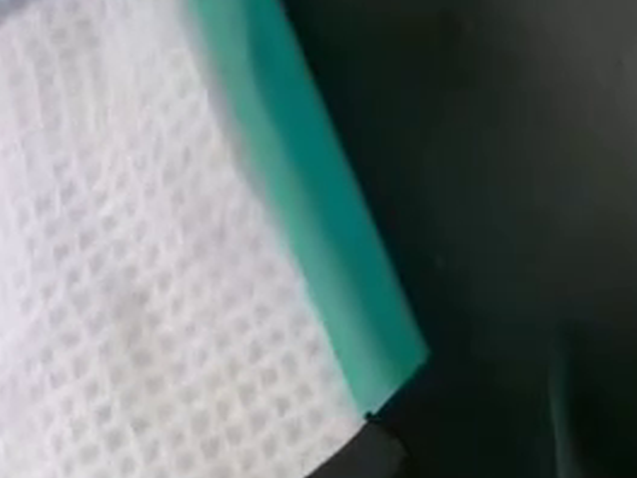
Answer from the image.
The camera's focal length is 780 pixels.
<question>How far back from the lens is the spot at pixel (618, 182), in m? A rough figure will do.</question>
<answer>I'd say 0.20 m.</answer>
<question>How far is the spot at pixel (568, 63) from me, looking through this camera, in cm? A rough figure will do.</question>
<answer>About 21 cm.</answer>
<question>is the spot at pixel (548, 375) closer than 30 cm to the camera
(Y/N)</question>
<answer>Y</answer>
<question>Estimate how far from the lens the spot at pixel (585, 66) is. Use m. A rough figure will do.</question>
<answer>Depth: 0.20 m.</answer>
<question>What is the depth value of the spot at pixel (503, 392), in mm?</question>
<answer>It's 210 mm away.</answer>
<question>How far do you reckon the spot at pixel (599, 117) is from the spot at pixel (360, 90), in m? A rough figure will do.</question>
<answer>~0.07 m</answer>
